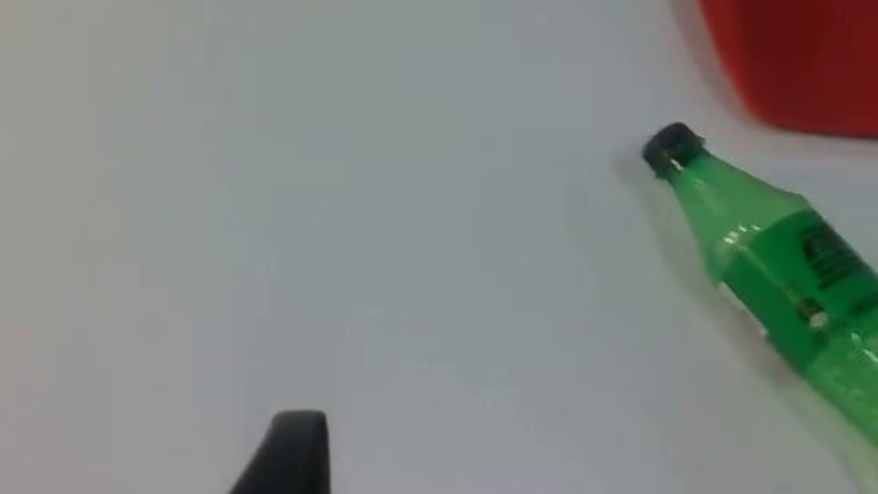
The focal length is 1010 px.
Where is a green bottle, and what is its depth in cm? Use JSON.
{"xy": [773, 253], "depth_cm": 48.6}
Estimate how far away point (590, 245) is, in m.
0.550
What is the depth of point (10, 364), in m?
0.500
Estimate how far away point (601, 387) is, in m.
0.501
